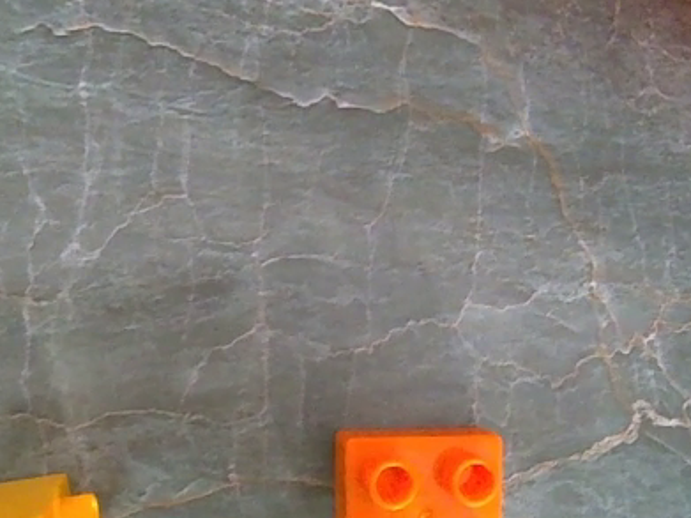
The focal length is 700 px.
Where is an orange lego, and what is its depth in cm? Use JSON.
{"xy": [419, 494], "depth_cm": 13.2}
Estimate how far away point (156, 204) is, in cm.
13.7
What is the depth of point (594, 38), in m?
0.148
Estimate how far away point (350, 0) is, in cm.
14.1
